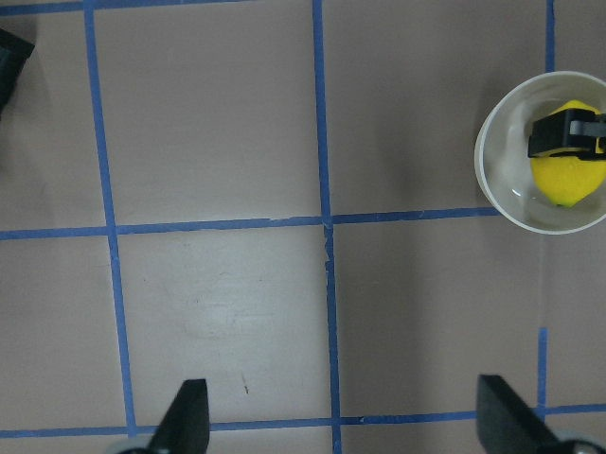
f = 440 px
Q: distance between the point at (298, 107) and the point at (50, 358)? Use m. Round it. 0.41 m
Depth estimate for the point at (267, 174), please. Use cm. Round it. 48 cm
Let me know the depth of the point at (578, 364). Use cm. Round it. 51 cm
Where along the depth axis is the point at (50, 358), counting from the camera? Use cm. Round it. 52 cm
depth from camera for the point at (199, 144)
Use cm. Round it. 47 cm
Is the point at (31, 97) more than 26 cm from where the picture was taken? yes
